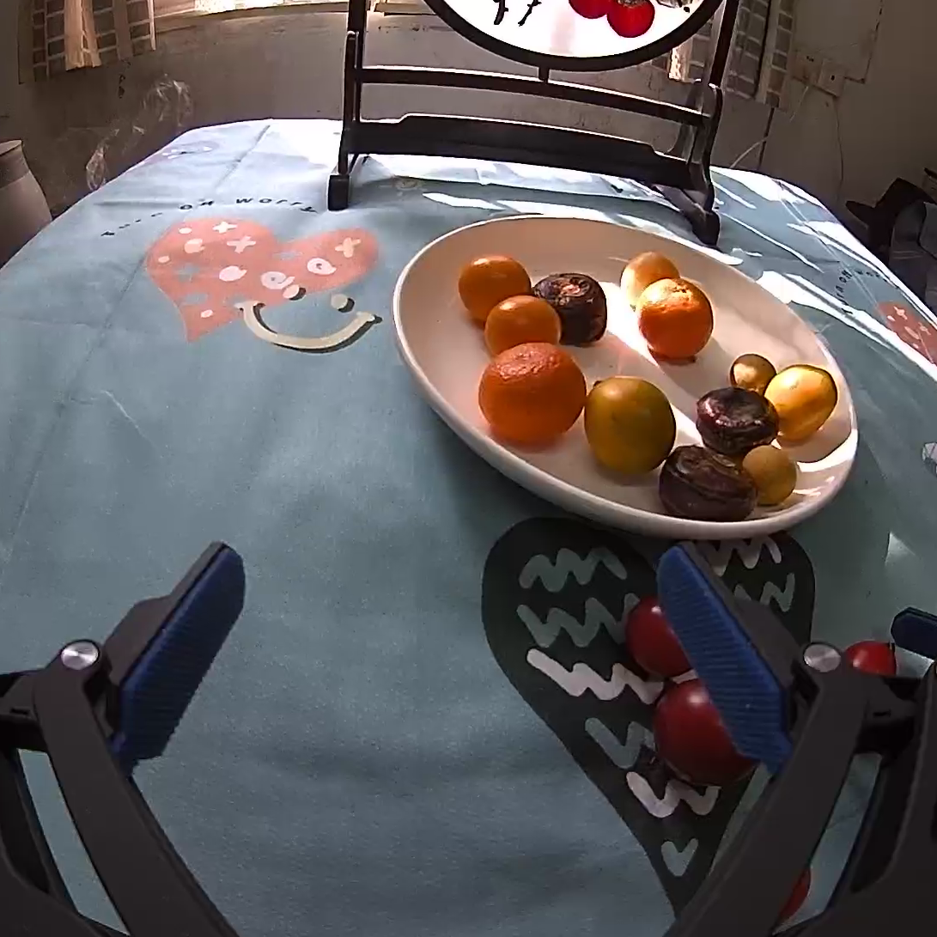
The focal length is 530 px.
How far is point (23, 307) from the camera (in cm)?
25.4
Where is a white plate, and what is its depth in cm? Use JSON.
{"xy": [441, 346], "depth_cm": 26.2}
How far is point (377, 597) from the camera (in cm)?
17.4
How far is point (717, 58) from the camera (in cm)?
38.4
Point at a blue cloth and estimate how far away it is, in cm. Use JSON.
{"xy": [370, 784], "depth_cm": 12.6}
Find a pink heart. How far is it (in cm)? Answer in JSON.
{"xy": [213, 264], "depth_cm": 30.8}
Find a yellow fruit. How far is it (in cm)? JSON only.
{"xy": [628, 416], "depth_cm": 19.8}
